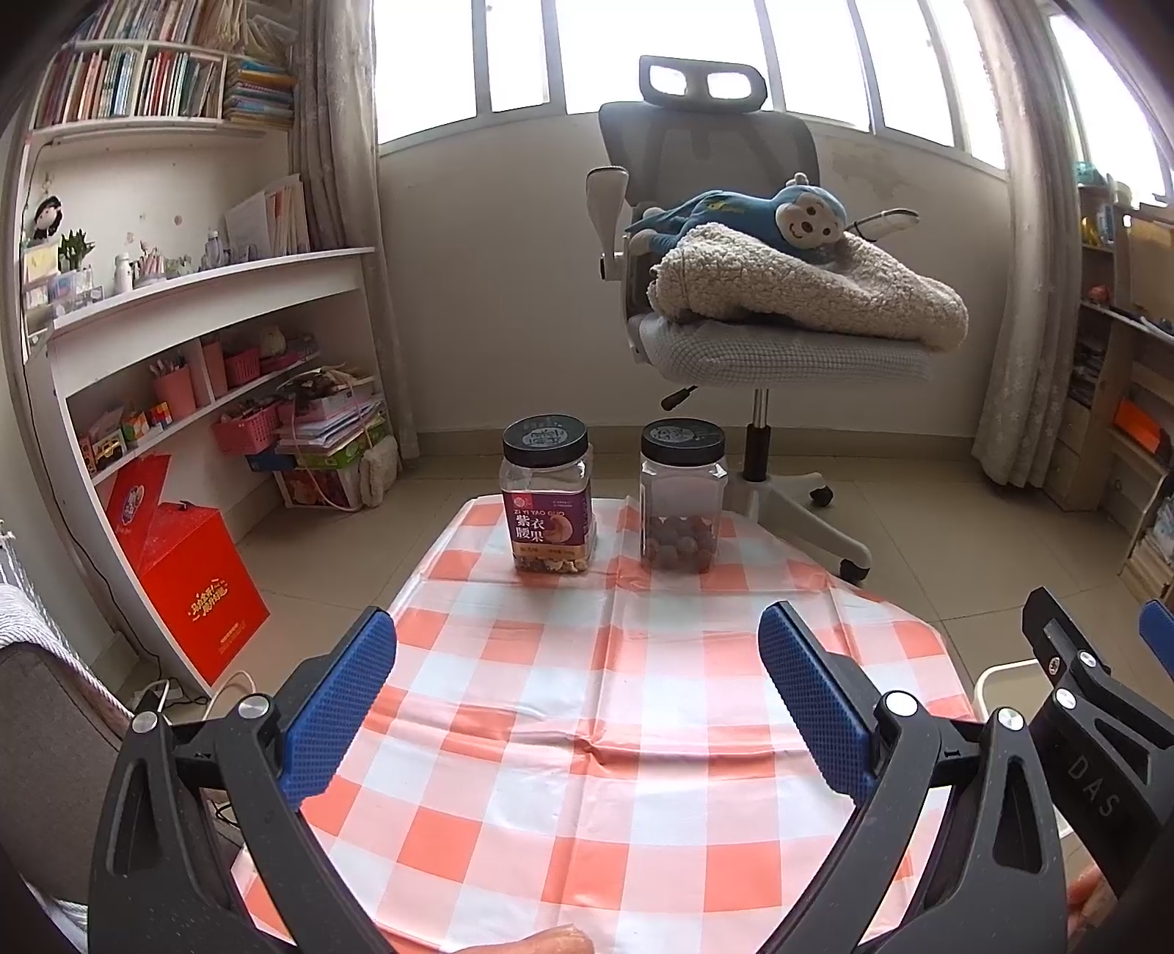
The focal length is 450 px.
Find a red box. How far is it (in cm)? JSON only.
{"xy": [205, 607], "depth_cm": 66.2}
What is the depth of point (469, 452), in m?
1.499
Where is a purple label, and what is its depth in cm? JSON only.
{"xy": [548, 521], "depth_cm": 49.9}
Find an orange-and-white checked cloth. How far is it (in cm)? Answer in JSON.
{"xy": [585, 750], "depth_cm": 32.6}
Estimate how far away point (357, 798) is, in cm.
27.7
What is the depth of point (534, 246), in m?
1.173
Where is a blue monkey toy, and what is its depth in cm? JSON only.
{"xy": [805, 220], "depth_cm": 50.3}
